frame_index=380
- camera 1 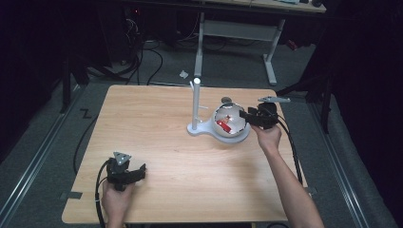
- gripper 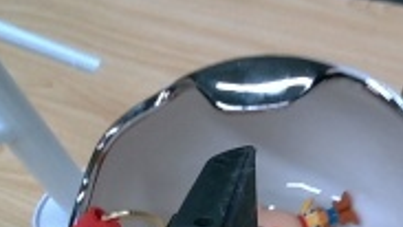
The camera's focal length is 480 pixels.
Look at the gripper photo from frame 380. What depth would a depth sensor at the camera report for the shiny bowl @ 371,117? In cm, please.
16.8 cm

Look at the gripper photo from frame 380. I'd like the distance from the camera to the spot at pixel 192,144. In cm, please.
21.1 cm

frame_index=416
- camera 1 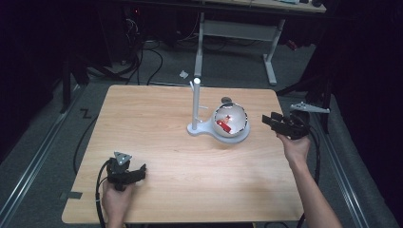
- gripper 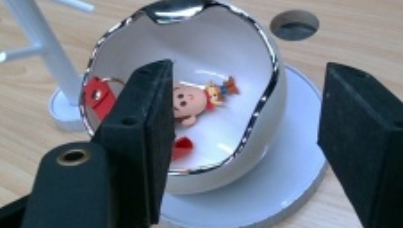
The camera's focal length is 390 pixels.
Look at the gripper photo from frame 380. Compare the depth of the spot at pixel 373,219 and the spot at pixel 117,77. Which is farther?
the spot at pixel 117,77

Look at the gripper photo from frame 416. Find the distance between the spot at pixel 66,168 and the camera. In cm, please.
6.7 cm

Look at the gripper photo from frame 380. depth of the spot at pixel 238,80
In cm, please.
16.0 cm

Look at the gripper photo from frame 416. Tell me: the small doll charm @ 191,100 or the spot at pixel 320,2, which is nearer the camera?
the small doll charm @ 191,100

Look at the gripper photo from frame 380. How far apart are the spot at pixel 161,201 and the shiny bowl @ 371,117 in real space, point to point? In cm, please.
9.5 cm

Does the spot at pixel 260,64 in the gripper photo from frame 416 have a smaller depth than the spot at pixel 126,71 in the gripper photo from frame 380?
yep

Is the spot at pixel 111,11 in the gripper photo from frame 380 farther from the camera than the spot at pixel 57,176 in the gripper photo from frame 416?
yep

